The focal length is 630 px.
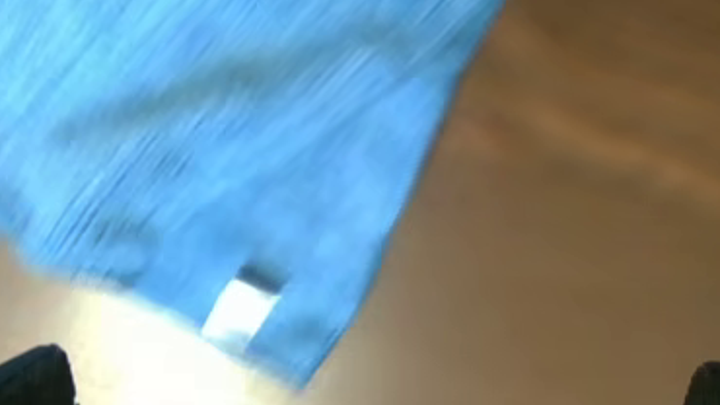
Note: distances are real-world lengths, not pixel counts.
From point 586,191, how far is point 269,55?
0.458 ft

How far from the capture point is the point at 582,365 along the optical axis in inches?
10.63

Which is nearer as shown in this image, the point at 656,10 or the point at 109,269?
the point at 656,10

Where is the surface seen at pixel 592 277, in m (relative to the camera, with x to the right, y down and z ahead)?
(0.097, 0.031, 0.261)

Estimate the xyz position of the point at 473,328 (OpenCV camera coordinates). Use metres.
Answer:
(0.049, 0.053, 0.272)

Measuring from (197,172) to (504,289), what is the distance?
0.14 meters

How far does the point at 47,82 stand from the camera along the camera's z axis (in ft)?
0.87

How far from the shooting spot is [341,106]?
25.5 centimetres

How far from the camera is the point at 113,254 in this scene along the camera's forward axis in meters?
0.28

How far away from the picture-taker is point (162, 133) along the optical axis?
264 millimetres

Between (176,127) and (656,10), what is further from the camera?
(176,127)

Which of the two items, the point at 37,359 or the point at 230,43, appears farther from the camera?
the point at 230,43

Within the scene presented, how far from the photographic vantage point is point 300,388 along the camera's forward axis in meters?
0.29

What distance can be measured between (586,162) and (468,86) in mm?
57

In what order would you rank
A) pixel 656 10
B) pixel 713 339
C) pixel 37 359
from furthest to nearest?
pixel 713 339, pixel 656 10, pixel 37 359

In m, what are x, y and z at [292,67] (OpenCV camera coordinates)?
(-0.027, -0.055, 0.253)

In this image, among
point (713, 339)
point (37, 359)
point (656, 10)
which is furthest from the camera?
point (713, 339)

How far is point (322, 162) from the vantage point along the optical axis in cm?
26.1

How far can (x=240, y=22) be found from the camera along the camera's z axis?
0.25 metres

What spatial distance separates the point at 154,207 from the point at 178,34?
0.07 metres

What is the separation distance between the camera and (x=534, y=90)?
0.25 m

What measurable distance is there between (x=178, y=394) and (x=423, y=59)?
0.18m

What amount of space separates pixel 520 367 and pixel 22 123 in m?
0.24
